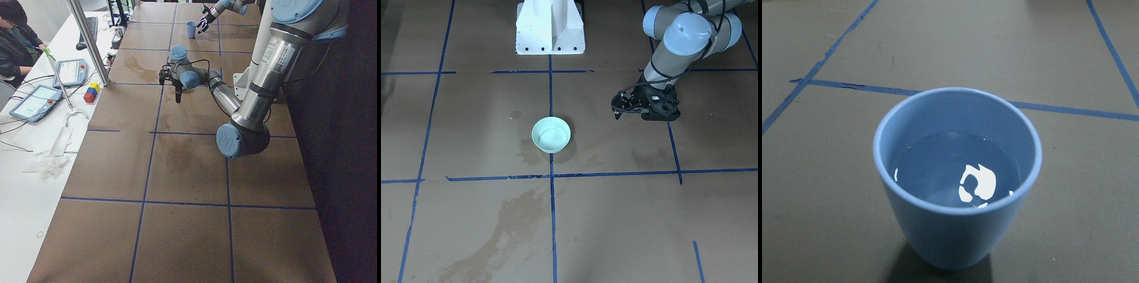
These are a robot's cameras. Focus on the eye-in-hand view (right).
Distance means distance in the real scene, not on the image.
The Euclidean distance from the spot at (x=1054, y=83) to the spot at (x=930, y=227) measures 284 mm.
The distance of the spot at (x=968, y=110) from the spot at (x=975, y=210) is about 70 mm.
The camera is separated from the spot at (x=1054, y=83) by 344 mm.
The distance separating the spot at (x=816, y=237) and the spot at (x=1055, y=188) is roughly 197 mm.
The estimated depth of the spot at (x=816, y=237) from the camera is 201 mm.
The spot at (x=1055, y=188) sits 239 mm from the camera.
